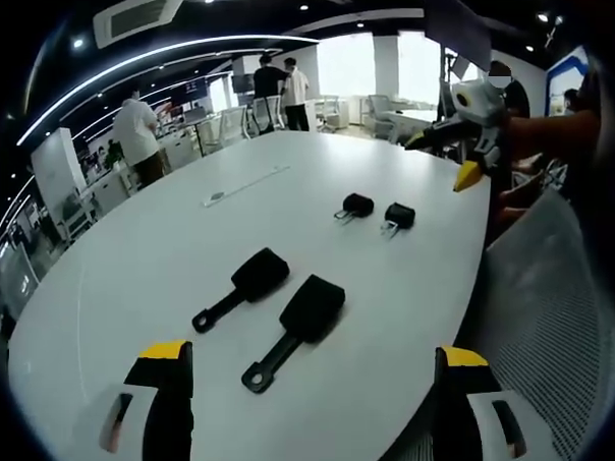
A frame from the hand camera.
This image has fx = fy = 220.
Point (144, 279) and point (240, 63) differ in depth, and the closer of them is point (144, 279).
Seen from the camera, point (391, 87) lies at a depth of 319.9 cm.
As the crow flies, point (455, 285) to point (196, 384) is 37.5 cm.
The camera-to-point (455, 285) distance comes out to 25.8 cm.
